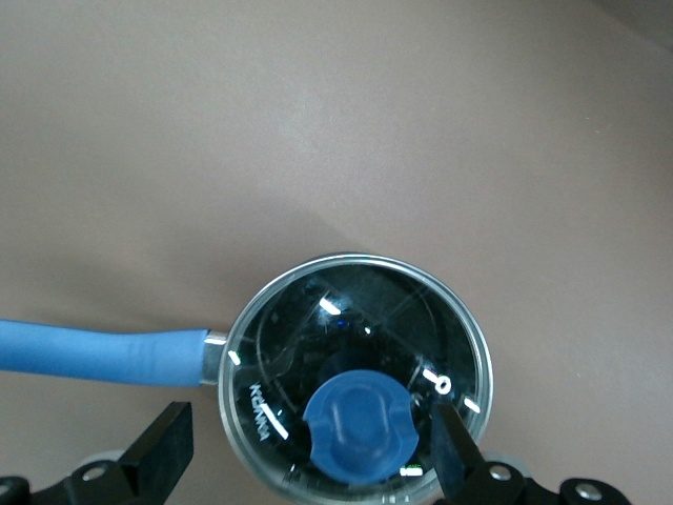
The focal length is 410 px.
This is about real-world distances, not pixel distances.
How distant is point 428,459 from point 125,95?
339mm

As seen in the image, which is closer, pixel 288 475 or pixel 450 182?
pixel 288 475

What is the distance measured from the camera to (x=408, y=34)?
1.030ft

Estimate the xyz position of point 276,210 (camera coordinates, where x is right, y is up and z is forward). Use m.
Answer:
(-0.051, 0.037, 0.328)

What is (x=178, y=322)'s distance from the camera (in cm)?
33.6

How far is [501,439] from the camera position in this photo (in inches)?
13.87

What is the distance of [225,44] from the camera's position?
31.2 centimetres

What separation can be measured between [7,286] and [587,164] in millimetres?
482

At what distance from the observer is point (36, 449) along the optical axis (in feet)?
1.133

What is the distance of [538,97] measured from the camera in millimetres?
321

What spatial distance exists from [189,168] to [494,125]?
0.245 meters

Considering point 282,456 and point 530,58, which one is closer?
point 282,456

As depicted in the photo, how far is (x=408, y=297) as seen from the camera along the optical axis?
0.876ft

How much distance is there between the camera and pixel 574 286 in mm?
339

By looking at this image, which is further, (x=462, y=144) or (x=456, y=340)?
(x=462, y=144)

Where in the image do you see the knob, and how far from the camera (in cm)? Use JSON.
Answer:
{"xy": [355, 425], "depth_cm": 21.0}

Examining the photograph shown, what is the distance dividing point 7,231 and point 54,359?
16.0 cm

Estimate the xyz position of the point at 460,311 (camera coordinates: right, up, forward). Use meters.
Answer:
(0.074, -0.034, 0.251)
